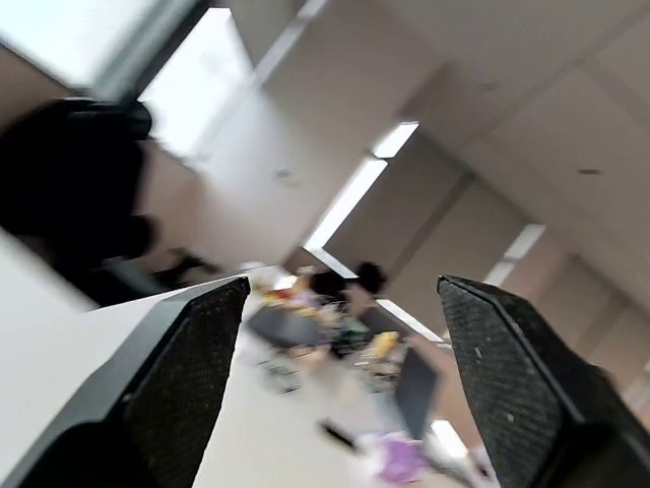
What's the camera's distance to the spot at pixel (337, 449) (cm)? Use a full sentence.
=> The depth of the spot at pixel (337, 449) is 60.7 centimetres.
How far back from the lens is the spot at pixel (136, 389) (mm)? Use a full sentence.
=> The spot at pixel (136, 389) appears at a camera distance of 52 millimetres.
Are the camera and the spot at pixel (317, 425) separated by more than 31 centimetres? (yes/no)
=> Yes
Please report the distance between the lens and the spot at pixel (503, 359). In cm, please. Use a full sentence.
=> The spot at pixel (503, 359) sits 6.5 centimetres from the camera.
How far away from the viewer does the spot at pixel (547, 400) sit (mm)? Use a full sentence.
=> The camera sees the spot at pixel (547, 400) at a depth of 50 millimetres.
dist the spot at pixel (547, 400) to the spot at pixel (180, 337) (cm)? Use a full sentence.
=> The distance separating the spot at pixel (547, 400) and the spot at pixel (180, 337) is roughly 6.9 centimetres.
